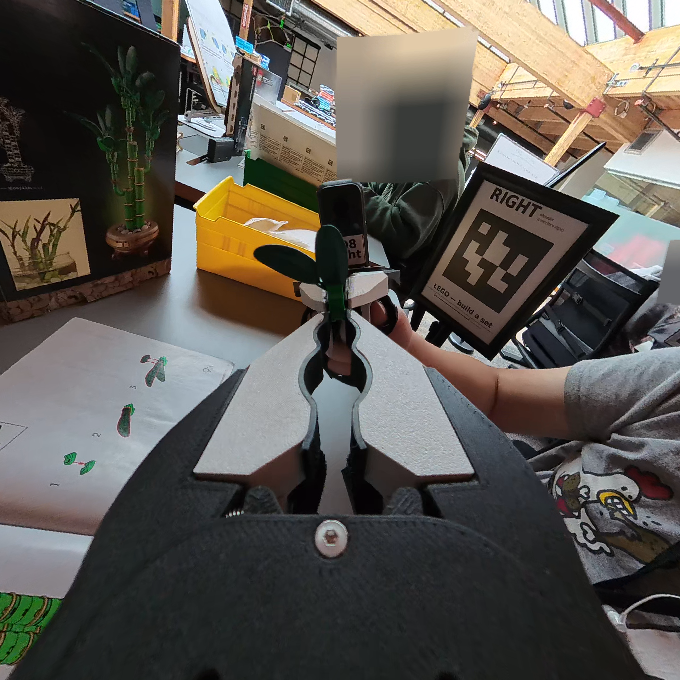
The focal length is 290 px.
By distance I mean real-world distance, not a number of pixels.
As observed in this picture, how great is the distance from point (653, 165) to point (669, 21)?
6.317 feet

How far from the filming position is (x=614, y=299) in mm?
1350

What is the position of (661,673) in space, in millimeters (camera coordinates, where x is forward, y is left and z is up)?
(212, -239, -248)

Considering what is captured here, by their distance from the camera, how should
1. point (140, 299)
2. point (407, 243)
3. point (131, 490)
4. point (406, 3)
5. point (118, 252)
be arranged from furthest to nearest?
point (406, 3)
point (407, 243)
point (140, 299)
point (118, 252)
point (131, 490)

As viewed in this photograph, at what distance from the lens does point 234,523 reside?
52mm

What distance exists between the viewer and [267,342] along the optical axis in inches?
16.27

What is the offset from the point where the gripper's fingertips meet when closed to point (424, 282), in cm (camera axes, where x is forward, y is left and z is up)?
(53.9, -20.5, 12.5)

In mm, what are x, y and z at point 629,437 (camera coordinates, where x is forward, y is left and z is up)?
(294, -297, -100)

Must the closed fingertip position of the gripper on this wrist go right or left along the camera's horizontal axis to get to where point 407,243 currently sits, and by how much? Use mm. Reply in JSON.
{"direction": "right", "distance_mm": 219}

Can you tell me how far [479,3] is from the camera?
4237 millimetres

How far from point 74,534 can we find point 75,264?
0.853ft

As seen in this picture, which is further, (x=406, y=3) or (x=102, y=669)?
(x=406, y=3)

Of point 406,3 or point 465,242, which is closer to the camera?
point 465,242

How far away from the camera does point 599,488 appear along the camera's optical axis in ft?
0.97

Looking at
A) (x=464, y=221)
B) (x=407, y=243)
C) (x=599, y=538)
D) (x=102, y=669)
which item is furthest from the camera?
(x=407, y=243)

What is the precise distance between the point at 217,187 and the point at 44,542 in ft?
1.64

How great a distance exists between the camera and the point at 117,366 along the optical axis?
0.962ft

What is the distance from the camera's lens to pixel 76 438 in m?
0.23

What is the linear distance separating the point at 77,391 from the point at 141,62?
30.9 centimetres

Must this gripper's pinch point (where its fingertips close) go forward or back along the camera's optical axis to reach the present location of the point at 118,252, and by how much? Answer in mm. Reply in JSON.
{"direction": "forward", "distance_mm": 186}

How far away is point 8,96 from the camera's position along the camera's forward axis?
0.20m

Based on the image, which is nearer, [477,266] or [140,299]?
[140,299]

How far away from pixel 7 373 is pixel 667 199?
24.738ft

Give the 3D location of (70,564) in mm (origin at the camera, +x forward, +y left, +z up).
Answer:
(180, 170, -142)

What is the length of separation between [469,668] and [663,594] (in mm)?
339

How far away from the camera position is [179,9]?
14.150 feet

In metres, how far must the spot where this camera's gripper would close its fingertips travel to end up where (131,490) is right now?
0.11
